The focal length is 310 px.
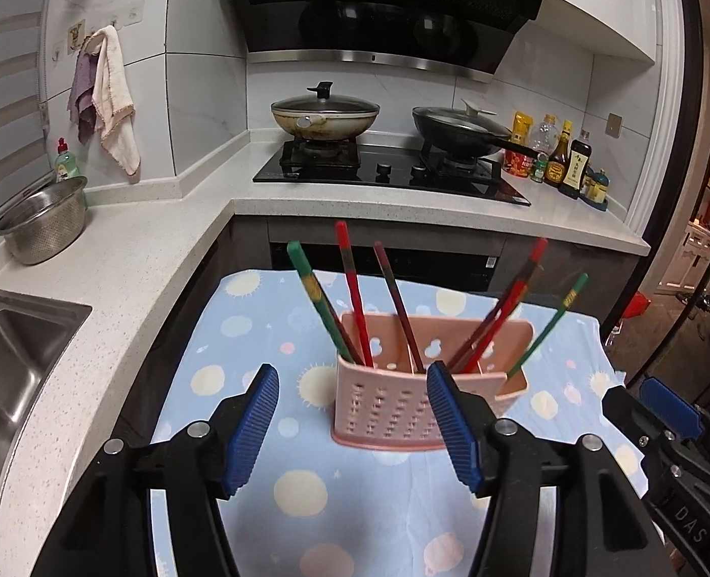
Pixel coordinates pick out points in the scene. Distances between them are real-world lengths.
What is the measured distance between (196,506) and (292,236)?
70.5 centimetres

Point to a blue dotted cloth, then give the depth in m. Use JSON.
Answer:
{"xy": [375, 524], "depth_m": 0.239}

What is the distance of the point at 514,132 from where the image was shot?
3.422 feet

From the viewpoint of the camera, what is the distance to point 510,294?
0.237 m

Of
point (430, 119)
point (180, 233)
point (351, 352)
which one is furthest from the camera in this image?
point (430, 119)

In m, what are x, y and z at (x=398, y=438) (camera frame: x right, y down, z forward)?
(0.045, 0.155, 0.294)

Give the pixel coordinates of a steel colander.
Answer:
(44, 220)

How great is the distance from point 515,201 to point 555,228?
0.447ft

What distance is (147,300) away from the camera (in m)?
0.369

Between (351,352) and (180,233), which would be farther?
(180,233)

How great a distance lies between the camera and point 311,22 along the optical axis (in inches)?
28.65

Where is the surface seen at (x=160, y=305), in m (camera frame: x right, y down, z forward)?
(-0.279, 0.025, 0.385)

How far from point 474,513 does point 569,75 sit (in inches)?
60.88

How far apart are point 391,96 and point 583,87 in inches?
35.97

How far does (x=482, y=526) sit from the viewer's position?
0.765 feet

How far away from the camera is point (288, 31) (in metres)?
0.753

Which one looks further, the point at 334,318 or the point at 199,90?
the point at 199,90

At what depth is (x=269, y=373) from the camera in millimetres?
114

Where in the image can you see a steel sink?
(6, 352)

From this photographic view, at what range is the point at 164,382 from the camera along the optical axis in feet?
1.294

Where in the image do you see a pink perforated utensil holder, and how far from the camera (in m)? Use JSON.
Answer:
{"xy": [390, 413], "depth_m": 0.260}
